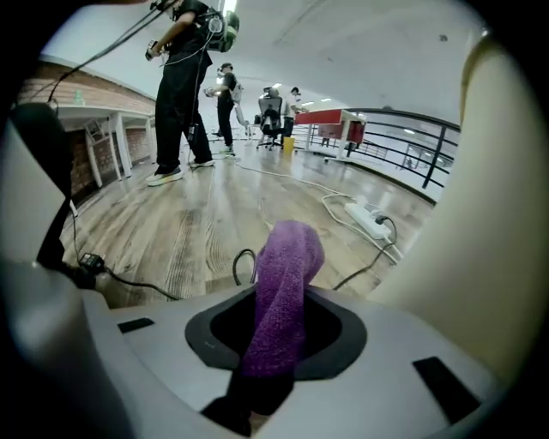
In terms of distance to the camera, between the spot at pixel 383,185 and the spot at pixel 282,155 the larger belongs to the spot at pixel 282,155.
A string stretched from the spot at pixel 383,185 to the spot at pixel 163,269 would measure 1.70 m.
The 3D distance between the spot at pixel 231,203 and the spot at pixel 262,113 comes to 2.50 m.
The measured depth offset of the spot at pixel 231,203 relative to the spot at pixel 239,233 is 0.15 m.
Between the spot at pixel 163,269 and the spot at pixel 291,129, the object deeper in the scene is the spot at pixel 291,129.
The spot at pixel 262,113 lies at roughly 2.05 m from the camera.
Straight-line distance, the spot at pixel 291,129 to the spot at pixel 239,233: 2.87 m.
